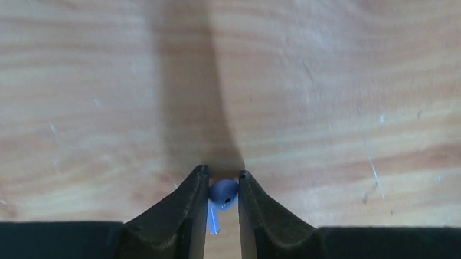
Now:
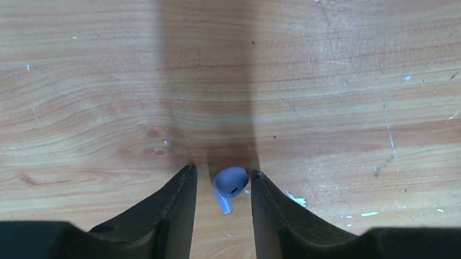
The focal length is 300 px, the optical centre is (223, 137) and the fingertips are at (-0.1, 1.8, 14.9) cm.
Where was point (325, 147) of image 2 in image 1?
[318, 180]
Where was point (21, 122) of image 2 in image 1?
[43, 176]
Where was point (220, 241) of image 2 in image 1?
out of view
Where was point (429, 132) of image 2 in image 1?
[406, 161]
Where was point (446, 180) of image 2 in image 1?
[425, 201]
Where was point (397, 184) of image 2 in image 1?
[384, 208]
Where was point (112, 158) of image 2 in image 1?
[126, 202]
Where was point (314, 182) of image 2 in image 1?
[310, 211]
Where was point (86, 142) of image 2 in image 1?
[102, 190]
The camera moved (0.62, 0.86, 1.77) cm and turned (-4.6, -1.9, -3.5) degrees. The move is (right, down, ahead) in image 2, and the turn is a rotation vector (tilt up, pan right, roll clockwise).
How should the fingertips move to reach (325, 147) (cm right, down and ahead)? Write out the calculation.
In image 1: (318, 180)
Lens distortion: small
Corrected for the turn = (318, 180) rotated by (4.6, 1.9, 3.5) degrees = (326, 162)
Disparity in y = 162 − 147 = 15 px
Pixels from centre = 162 − 137 = 25 px
Depth = (focal length × move down − pixels from centre × move ahead) / disparity = (300 × 0.86 − 25 × 1.77) / 15 = (258 − 44.25) / 15 = 213.75 / 15 = 14.2 cm
Right of the camera = (x − centre x) × depth / focal length = (325 − 223) × 14.2 / 300 = 4.8 cm
Down from the camera = (y − centre y) × depth / focal length = (147 − 137) × 14.2 / 300 = 0.5 cm
From the fingertips = (right, down, depth) − fingertips = (4.8, 0.5, 14.2) − (-0.1, 1.8, 14.9) = (4.9, -1.3, -0.7) cm
Between the fingers? maybe
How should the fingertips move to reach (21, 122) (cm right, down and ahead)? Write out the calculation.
In image 1: (43, 176)
Lens distortion: small
Corrected for the turn = (43, 176) rotated by (4.6, 1.9, 3.5) degrees = (56, 141)
Disparity in x = 56 − 21 = 35 px
Pixels from centre = 56 − 223 = -167 px
Depth = (focal length × move right − pixels from centre × move ahead) / disparity = (300 × 0.62 − (-167) × 1.77) / 35 = (186 − (-295.59)) / 35 = 481.59 / 35 = 13.8 cm
Right of the camera = (x − centre x) × depth / focal length = (21 − 223) × 13.8 / 300 = -9.3 cm
Down from the camera = (y − centre y) × depth / focal length = (122 − 137) × 13.8 / 300 = -0.7 cm
From the fingertips = (right, down, depth) − fingertips = (-9.3, -0.7, 13.8) − (-0.1, 1.8, 14.9) = (-9.2, -2.5, -1.1) cm
Between the fingers? no
